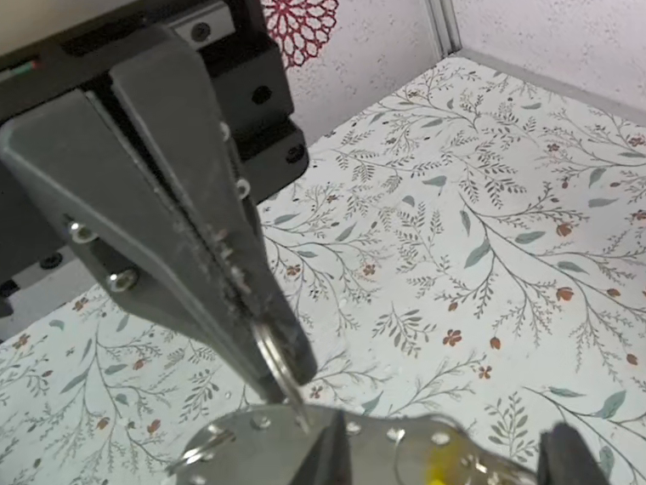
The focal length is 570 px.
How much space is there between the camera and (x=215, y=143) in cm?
14.1

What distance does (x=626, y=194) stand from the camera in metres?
0.528

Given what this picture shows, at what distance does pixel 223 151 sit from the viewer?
0.141 m

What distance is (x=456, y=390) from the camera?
472 millimetres

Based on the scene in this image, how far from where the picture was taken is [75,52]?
6.41 inches

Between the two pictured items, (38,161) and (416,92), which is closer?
(38,161)

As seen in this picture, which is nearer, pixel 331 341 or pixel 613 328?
pixel 613 328

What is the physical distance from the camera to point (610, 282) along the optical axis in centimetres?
47.2

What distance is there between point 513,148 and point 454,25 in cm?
32.4

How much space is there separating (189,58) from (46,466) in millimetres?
538

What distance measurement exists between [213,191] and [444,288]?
0.436m

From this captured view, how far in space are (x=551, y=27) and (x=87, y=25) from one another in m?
0.668

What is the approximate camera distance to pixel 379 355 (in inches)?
20.82

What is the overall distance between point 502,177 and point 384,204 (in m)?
0.140

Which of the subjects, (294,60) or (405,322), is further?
(294,60)

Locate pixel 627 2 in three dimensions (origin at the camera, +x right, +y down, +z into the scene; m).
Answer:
(0.339, -0.248, 0.553)

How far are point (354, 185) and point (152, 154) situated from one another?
57.9 cm

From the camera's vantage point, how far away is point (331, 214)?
0.693 metres

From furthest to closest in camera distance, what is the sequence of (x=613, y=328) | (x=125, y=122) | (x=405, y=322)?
1. (x=405, y=322)
2. (x=613, y=328)
3. (x=125, y=122)

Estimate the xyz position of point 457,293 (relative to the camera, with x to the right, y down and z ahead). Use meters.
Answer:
(0.128, 0.044, 0.535)

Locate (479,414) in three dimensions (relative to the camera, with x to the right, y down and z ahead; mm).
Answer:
(124, 122, 451)

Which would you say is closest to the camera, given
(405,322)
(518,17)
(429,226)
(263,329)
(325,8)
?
(263,329)

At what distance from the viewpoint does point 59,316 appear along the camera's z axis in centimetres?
75.4
